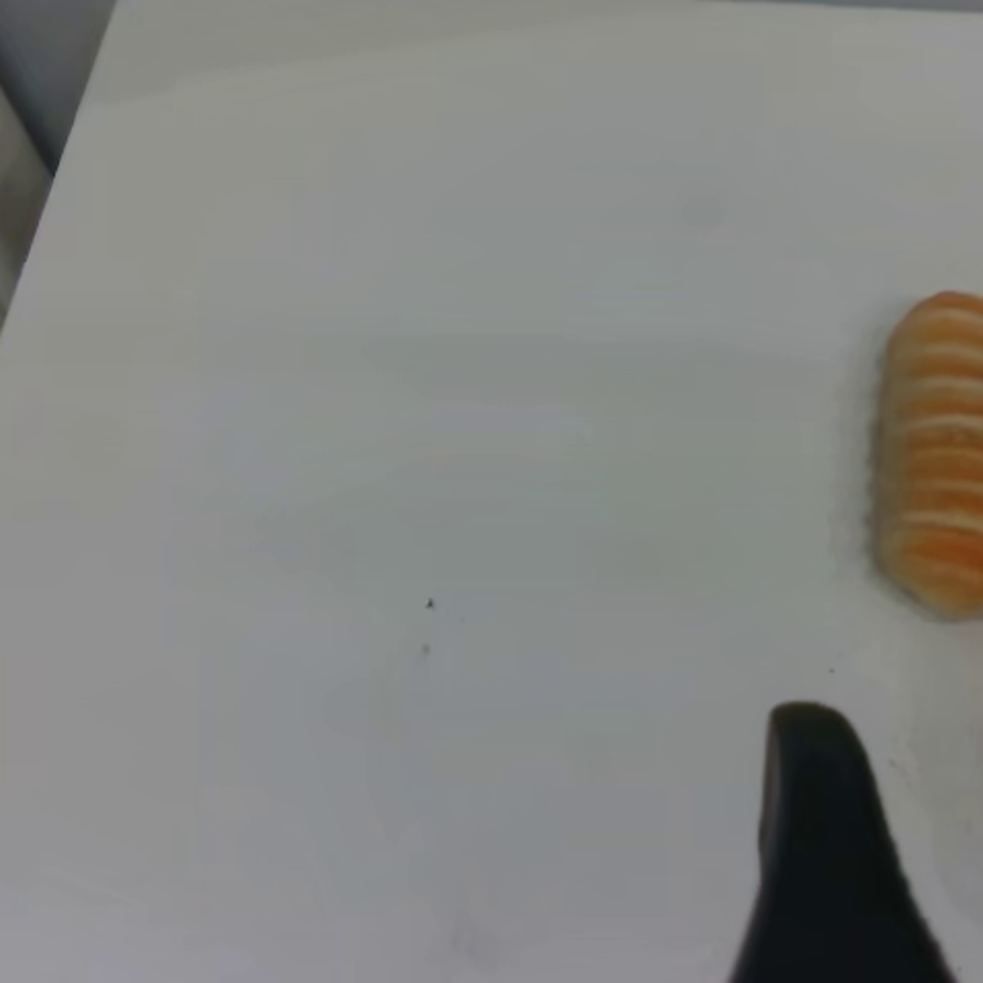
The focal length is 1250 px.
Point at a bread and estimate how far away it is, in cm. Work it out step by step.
Position in the image: (959, 453)
Edge pixels: (956, 293), (956, 617)
Size in pixels = 617 − 293 = 324 px
Actual size ≈ 14.4 cm
Depth = focal length × actual size ÷ size in pixels = 1250 × 14.4 ÷ 324 = 55.6 cm
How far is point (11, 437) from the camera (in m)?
0.55
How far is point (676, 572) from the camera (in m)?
0.52
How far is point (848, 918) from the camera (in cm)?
8.7
